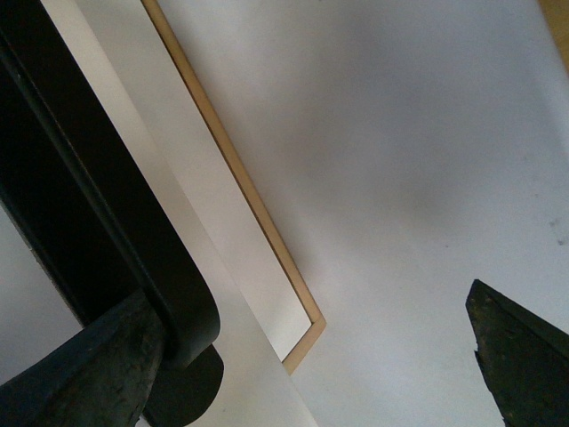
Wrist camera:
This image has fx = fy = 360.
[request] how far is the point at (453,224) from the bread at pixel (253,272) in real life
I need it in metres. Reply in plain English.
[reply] No bread in view, so I can't say.
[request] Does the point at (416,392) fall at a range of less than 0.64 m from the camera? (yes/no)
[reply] Yes
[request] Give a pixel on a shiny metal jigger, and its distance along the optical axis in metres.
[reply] I don't see a shiny metal jigger.
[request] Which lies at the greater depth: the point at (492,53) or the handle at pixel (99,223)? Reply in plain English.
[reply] I think the point at (492,53).
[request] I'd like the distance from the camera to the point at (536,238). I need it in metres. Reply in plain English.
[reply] Its depth is about 0.177 m.
